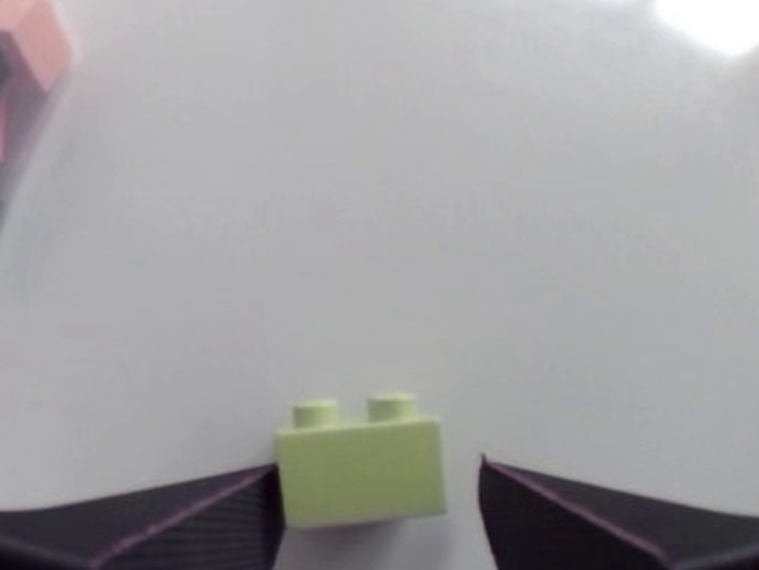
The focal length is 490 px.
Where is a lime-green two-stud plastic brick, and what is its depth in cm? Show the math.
Location: (360, 459)
Edge pixels: (278, 466), (441, 452)
Size in the image = √((441 - 278)² + (466 - 452)²) = 164 px
Real size ≈ 3.1 cm
Distance = focal length × real size / size in the image = 490 × 3.1 / 164 = 9.3 cm
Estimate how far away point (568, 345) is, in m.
0.128
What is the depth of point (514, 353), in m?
0.126
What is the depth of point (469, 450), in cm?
12.3
